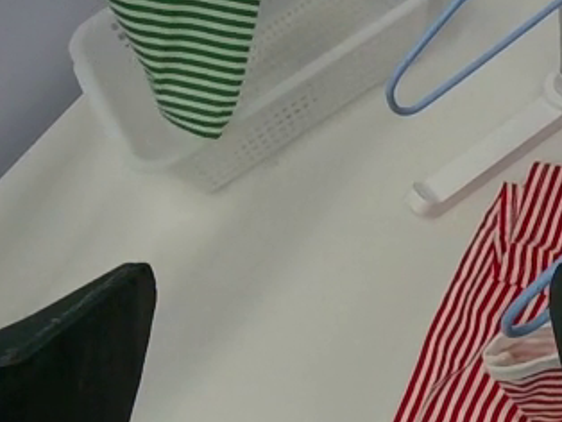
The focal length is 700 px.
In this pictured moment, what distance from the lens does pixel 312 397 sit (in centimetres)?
56.7

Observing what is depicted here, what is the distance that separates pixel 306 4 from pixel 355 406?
0.486 meters

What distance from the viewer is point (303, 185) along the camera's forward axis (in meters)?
0.688

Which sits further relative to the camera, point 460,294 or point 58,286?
point 58,286

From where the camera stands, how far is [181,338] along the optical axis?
0.643m

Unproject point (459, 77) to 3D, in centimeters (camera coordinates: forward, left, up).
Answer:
(68.1, -17.8, 13.3)

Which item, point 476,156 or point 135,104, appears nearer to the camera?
point 476,156

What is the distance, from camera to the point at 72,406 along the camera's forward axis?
11.2cm

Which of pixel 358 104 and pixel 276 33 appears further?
pixel 276 33

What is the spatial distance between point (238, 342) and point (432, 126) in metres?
0.273

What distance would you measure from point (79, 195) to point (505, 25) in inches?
19.41

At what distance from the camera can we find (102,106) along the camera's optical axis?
0.699 m

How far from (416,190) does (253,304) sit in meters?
0.177

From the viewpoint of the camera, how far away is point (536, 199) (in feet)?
1.904

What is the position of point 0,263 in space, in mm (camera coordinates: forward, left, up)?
(777, 294, -55)

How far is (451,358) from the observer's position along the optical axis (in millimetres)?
539

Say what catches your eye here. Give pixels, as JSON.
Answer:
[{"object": "blue hanger", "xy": [516, 310]}]

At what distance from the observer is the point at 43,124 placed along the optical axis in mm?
927
